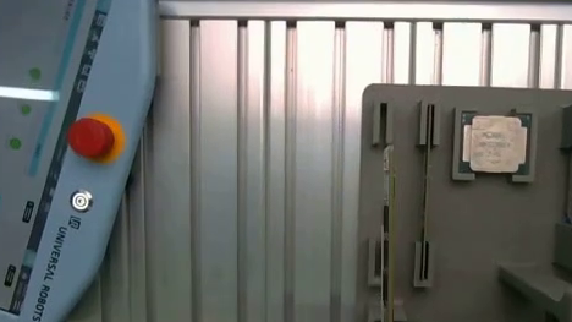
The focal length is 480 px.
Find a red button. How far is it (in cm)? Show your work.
Location: (92, 138)
Edge pixels: (91, 118), (91, 157)
Span in pixels = 157 - 118 = 39 px
Physical span: about 2.8 cm
Distance from the camera = focal length * physical span / span in pixels = 480 * 2.8 / 39 = 34.5 cm
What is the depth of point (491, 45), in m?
0.391
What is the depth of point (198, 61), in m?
0.398
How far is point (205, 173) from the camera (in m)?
0.402
